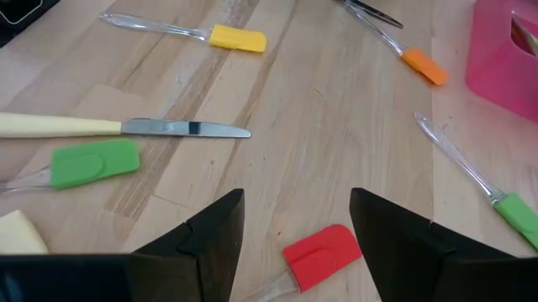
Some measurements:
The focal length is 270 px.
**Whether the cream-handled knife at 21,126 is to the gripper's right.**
Nope

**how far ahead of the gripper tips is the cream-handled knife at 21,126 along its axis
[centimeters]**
The cream-handled knife at 21,126: 10.2 cm.

